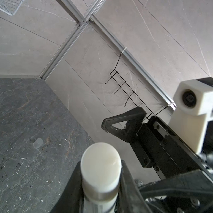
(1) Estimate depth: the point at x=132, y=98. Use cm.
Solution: 70.9 centimeters.
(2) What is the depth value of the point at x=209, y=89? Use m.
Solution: 0.124 meters.
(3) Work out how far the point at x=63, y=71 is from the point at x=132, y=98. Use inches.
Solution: 18.8 inches.
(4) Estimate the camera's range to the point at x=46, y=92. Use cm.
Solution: 68.8 centimeters.
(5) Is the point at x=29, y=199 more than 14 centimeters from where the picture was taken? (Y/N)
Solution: Y.
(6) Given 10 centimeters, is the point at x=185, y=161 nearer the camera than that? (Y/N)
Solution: N.
